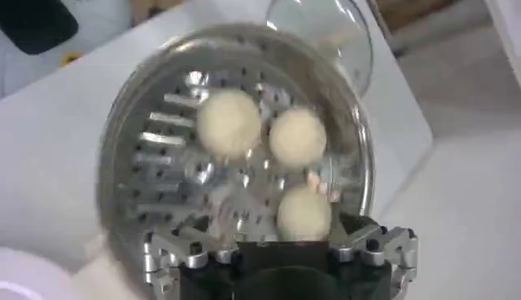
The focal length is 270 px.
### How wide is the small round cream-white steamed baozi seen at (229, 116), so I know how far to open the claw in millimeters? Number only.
71

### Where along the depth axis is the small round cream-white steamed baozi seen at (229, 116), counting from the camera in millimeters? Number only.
276

